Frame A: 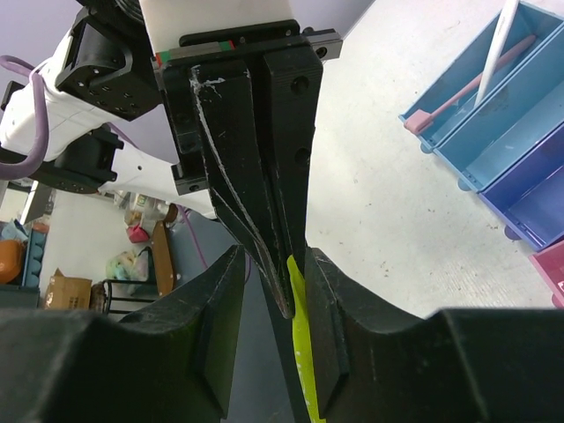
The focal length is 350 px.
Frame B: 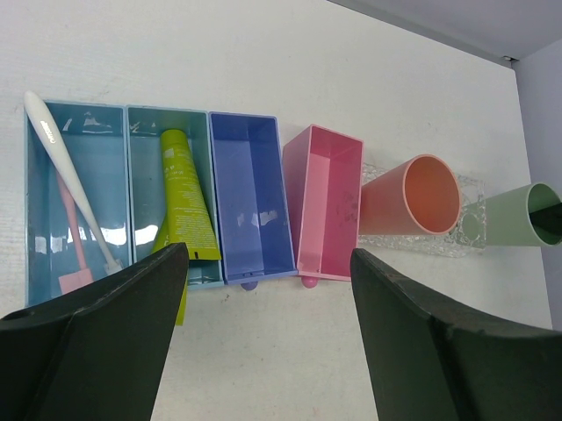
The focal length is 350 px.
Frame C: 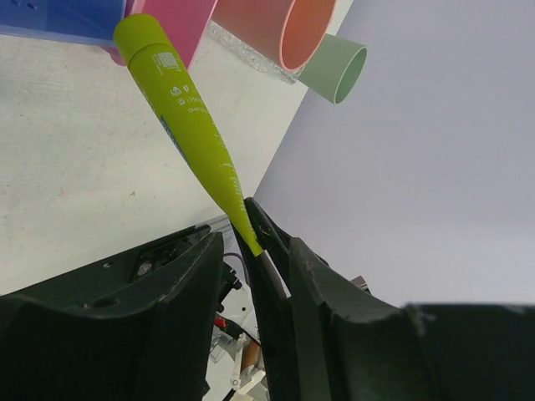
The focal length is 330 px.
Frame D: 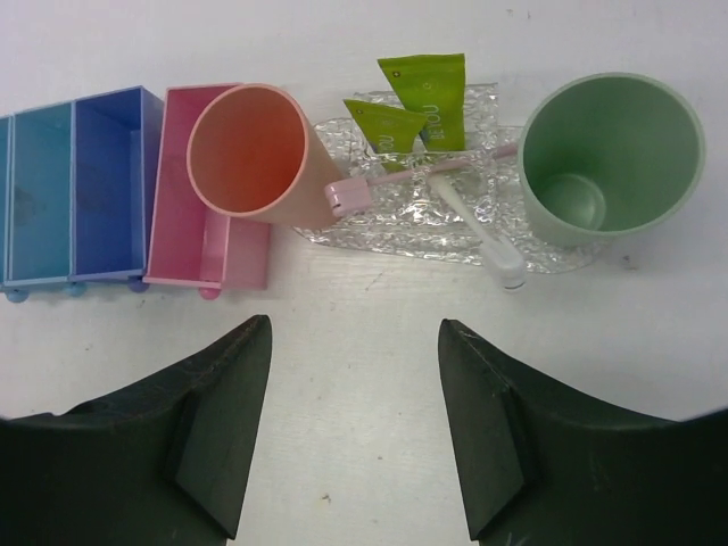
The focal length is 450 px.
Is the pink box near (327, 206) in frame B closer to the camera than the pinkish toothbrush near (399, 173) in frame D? no
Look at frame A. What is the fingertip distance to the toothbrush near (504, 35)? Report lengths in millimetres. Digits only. 394
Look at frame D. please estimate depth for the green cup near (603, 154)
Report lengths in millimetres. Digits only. 303
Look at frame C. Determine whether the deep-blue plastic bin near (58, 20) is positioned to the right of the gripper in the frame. no
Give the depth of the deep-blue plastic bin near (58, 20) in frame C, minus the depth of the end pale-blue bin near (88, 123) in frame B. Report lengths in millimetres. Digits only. -128
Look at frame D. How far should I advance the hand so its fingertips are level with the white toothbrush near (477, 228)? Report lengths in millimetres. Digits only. 106
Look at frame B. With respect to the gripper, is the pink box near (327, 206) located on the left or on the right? right
